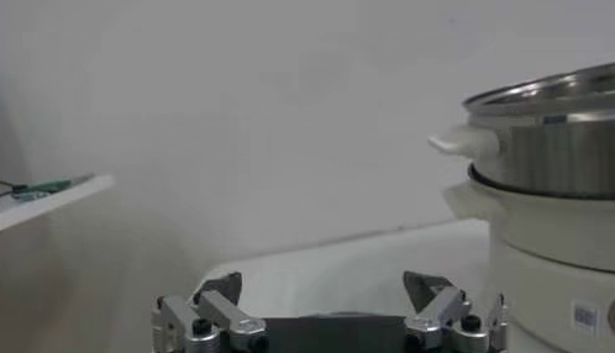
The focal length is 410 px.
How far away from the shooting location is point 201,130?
0.71m

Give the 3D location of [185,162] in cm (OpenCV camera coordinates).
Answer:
(-21.8, -2.5, 72.4)

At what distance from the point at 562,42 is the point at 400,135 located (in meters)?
0.28

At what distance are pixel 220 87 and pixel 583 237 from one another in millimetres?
565

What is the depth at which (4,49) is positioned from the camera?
0.71 m

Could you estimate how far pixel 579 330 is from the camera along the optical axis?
314mm

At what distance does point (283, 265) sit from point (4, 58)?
61.9cm

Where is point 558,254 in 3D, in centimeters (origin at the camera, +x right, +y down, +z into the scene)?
(19.9, 6.2, 31.9)

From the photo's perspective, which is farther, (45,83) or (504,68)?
(45,83)

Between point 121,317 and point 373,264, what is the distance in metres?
0.53

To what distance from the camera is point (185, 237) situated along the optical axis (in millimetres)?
752

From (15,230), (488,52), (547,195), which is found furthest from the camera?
(15,230)

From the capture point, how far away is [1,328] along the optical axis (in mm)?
828

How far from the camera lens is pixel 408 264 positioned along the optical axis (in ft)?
1.89

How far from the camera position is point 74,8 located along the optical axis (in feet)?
2.26

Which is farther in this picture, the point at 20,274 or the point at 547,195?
the point at 20,274

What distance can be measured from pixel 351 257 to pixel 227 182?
0.838ft

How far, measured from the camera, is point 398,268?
57.3 cm

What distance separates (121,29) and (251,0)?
23.0cm

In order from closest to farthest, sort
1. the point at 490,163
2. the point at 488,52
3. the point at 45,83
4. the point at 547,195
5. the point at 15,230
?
the point at 547,195 < the point at 490,163 < the point at 488,52 < the point at 45,83 < the point at 15,230

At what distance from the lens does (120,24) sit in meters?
0.69

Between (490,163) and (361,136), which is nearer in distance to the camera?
(490,163)

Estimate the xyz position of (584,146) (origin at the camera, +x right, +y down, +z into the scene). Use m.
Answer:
(0.190, -0.021, 0.278)
